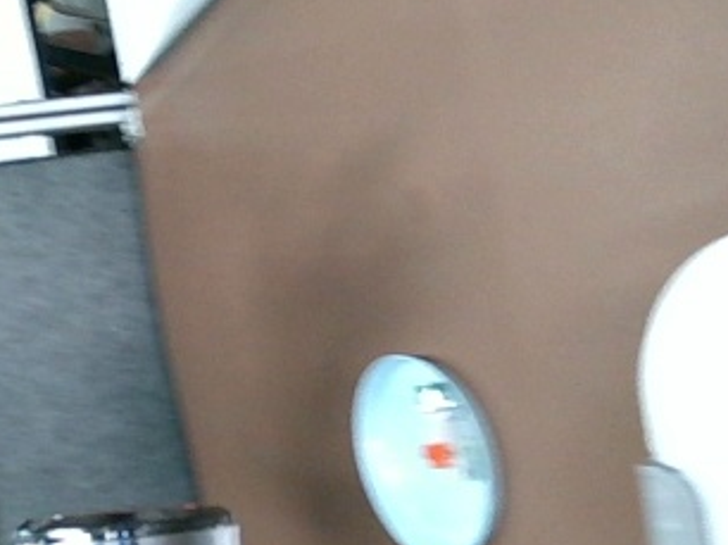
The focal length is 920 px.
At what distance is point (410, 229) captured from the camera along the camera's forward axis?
2.586 ft

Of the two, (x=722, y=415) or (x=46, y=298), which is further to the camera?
(x=46, y=298)

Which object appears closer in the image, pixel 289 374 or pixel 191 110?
pixel 289 374

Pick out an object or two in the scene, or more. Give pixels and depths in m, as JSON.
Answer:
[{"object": "orange switch", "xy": [441, 455], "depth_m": 0.772}]

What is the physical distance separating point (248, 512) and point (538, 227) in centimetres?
69.0

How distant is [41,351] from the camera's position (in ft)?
4.258

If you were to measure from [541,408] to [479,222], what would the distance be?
144 mm

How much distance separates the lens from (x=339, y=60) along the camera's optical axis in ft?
2.776

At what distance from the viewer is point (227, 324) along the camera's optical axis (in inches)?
45.26

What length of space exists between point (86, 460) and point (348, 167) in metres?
0.702

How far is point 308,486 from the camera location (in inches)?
40.25

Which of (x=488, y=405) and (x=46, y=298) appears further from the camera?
(x=46, y=298)

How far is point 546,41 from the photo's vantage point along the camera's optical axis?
0.634 meters

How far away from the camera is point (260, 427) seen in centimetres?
111.0

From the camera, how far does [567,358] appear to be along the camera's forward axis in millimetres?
654

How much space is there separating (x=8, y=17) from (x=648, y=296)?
1.818 metres

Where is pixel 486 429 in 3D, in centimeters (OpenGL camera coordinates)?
(9.4, -12.4, -73.7)

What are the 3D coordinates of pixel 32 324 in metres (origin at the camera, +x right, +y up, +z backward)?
(-0.484, -0.074, -1.296)
